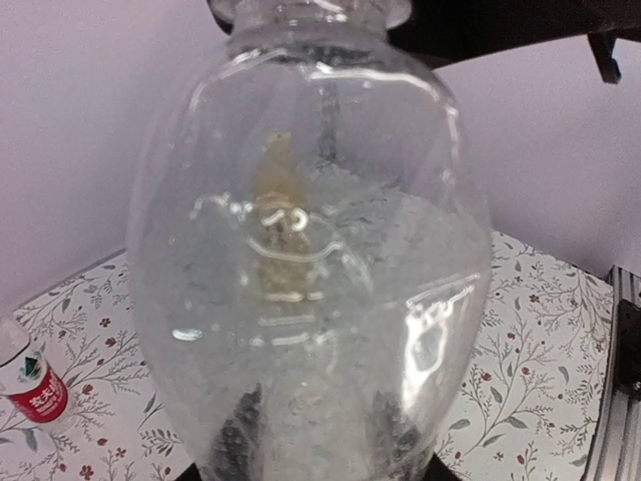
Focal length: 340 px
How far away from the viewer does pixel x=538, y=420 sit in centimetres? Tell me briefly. That's 28.2 cm.
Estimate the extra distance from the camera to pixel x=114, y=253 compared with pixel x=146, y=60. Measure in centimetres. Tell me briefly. Close to 7.6 cm.
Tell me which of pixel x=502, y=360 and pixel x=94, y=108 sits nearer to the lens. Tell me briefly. Pixel x=502, y=360, by the look of it.
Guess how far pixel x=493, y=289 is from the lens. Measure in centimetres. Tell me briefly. The camera is 45.9 cm from pixel x=493, y=289.
